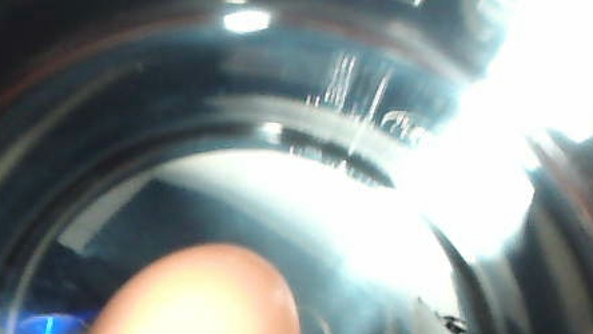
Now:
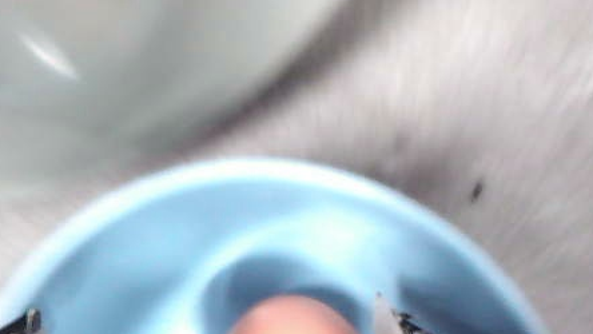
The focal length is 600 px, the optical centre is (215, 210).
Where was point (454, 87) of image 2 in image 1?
out of view
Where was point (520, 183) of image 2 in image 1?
out of view
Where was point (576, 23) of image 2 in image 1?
out of view
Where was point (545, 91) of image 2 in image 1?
out of view
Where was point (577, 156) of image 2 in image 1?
out of view
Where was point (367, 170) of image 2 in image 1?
out of view
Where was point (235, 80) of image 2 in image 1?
out of view
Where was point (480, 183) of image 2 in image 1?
out of view
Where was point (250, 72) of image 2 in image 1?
out of view
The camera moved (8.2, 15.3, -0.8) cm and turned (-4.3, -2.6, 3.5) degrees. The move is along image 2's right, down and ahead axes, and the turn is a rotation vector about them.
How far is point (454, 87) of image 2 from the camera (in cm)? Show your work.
Same point in image 1: out of view, so can't triangulate
Depth: about 16.9 cm
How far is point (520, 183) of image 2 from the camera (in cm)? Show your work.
Same point in image 1: out of view, so can't triangulate
Depth: about 16.4 cm
